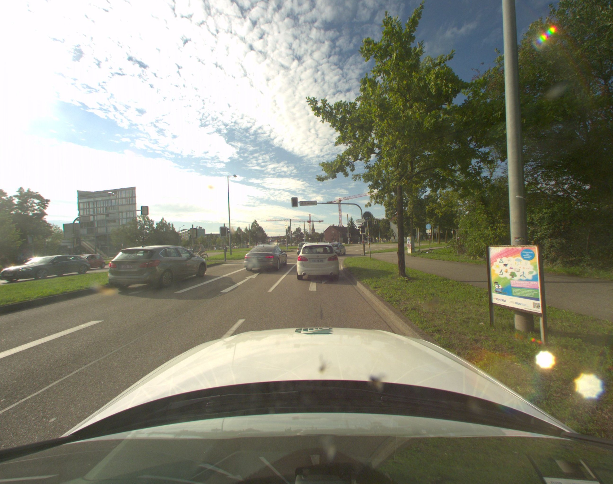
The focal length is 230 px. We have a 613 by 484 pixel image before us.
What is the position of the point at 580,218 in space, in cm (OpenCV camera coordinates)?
(825, -66, 702)

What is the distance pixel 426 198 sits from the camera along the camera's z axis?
3088 cm

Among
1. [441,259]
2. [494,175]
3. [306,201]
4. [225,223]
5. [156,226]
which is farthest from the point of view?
[156,226]

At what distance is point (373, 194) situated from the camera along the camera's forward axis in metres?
10.2

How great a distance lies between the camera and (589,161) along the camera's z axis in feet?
22.1

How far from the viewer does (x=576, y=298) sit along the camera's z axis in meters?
4.60

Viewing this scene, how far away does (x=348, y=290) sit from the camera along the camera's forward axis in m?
7.27

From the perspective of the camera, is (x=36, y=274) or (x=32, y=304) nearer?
(x=32, y=304)

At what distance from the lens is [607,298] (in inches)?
176

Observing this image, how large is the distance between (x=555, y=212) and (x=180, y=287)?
13191mm

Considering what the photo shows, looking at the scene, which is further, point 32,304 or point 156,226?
point 156,226

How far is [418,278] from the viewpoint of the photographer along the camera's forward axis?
7691 millimetres

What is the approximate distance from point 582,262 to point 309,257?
8429 millimetres

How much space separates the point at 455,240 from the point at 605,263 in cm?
1052

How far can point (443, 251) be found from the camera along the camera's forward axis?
67.1 feet

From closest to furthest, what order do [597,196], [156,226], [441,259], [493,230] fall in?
[597,196]
[493,230]
[441,259]
[156,226]

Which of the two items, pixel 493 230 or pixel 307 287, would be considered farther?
pixel 493 230

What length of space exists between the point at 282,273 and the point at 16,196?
68.8 m

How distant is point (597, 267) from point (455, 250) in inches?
432

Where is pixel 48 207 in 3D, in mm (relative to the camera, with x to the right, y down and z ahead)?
(-58369, -7239, 50959)

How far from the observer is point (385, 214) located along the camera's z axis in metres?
32.7

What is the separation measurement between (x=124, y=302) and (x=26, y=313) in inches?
72.5

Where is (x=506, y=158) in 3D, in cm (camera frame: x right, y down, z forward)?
(289, -120, 339)
